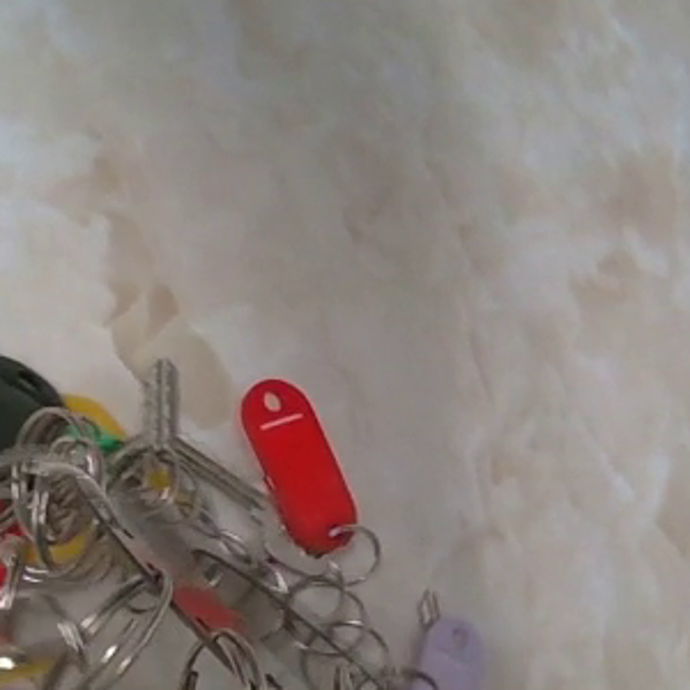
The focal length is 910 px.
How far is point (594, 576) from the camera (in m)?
0.299
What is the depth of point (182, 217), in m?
0.243
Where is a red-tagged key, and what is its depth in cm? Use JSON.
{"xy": [293, 451], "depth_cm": 23.8}
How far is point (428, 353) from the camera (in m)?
0.280
